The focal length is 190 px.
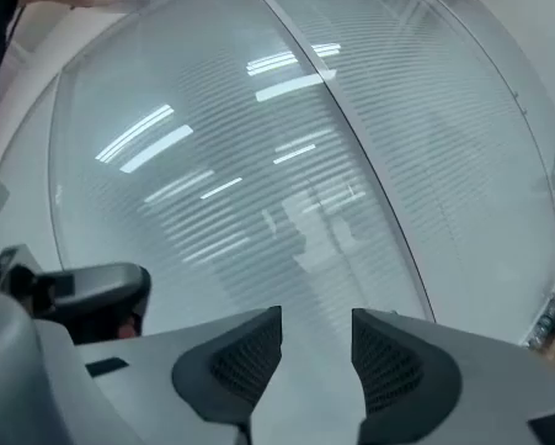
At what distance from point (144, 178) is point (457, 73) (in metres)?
1.12

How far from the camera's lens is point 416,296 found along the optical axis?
39.2 centimetres

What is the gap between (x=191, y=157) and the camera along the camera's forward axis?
1.477 feet

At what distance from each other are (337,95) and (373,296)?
1.754ft

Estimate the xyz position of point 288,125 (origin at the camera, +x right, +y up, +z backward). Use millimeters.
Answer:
(21, 243, -431)

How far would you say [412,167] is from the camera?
0.40m

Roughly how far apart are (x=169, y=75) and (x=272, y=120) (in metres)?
0.39

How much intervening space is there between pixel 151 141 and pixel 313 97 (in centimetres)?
45.5

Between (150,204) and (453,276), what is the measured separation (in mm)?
857

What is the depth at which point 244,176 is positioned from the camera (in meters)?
0.44

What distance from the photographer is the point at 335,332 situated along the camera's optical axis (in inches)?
16.24

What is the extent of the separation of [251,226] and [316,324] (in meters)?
0.29

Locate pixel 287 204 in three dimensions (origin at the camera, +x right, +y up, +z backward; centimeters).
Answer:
(2.2, 4.3, -42.9)

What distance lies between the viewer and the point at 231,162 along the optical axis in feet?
1.45

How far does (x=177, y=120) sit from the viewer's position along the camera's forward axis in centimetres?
45.6

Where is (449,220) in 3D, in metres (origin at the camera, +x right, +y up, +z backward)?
(0.474, 0.003, -0.381)

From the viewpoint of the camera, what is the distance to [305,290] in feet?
1.38

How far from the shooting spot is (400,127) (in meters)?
0.40
